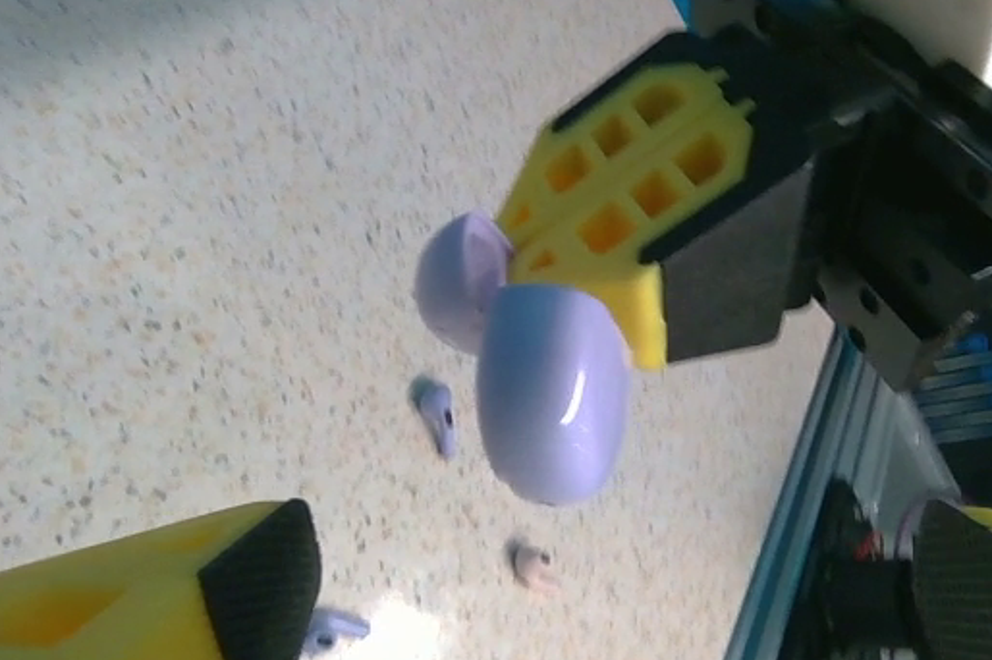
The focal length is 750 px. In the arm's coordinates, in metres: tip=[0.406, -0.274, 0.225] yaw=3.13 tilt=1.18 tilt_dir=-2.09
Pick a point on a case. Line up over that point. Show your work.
Case: pixel (552, 394)
Going straight down, the gripper lands at: (68, 592)
Error right in the image ≈ 0.005 m
Error up in the image ≈ 0.024 m
Image right, in the arm's axes = (cos(yaw), sin(yaw)) = (cos(3.13), sin(3.13)) = (-1.000, 0.012)
Image up, in the arm's axes = (-sin(yaw), cos(yaw)) = (-0.012, -1.000)
Move = error right · image right + error up · image up = 0.005 · (-1.000, 0.012) + 0.024 · (-0.012, -1.000) = (-0.005, -0.024) m
Target = tip + move = (0.406, -0.274) + (-0.005, -0.024) = (0.401, -0.298) m
Length of the move = √((-0.005)² + (-0.024)²) = 0.025 m
Lined up before moving (within 0.02 m)? 0.025 ≥ 0.02, so no
